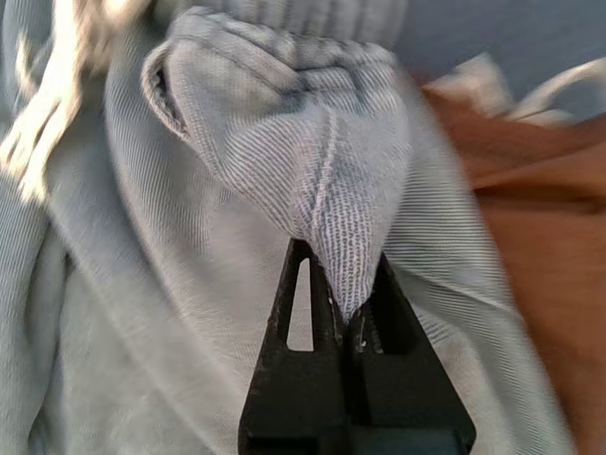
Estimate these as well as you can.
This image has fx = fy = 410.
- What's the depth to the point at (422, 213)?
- Roughly 5.4 inches from the viewpoint.
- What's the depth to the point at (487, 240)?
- Roughly 5.7 inches from the viewpoint.
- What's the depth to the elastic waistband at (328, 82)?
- Roughly 5.3 inches from the viewpoint.
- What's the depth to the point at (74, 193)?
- Roughly 6.3 inches from the viewpoint.
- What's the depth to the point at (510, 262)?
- Roughly 5.7 inches from the viewpoint.
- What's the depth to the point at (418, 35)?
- Roughly 6.8 inches from the viewpoint.
